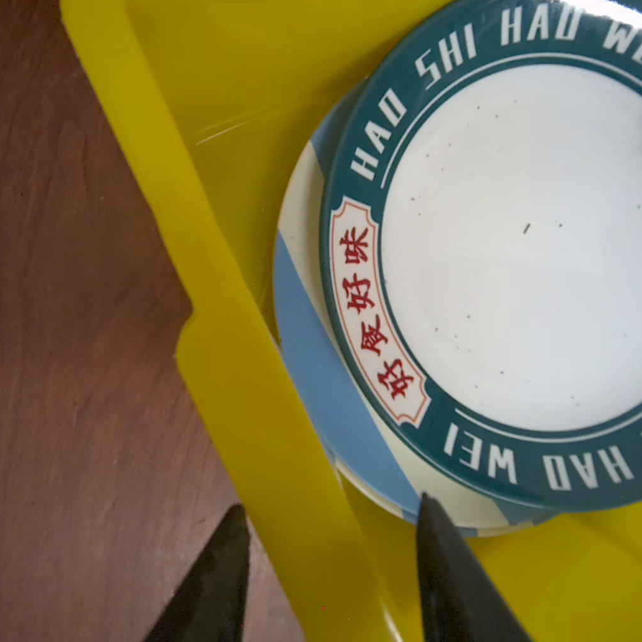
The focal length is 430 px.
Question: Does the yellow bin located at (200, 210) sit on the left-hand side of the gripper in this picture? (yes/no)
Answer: Yes.

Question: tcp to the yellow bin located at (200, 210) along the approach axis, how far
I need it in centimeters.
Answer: About 2.7 cm.

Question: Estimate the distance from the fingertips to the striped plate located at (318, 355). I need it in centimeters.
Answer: About 7.8 cm.

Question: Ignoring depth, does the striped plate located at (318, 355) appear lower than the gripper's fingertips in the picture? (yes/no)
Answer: No.

